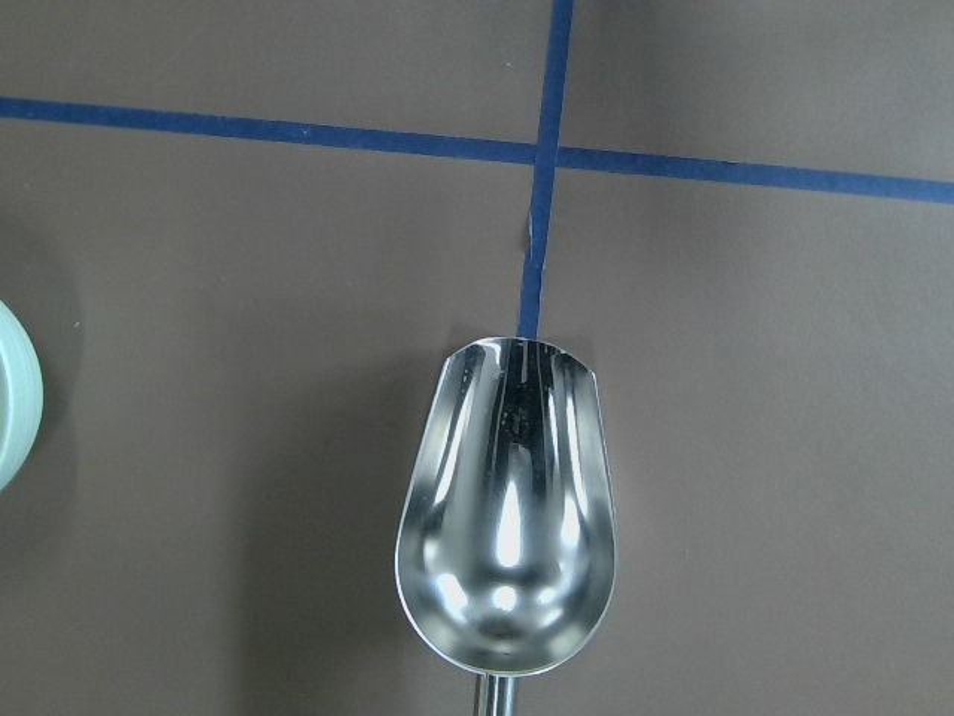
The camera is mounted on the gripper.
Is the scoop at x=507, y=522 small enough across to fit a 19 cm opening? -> yes
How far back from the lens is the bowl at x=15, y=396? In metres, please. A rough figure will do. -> Maybe 0.32 m.
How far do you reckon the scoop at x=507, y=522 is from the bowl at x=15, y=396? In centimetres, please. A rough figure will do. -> 24 cm or so.
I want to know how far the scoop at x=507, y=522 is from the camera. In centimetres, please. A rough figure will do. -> The scoop at x=507, y=522 sits about 31 cm away.
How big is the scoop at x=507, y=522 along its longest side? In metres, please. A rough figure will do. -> close to 0.15 m
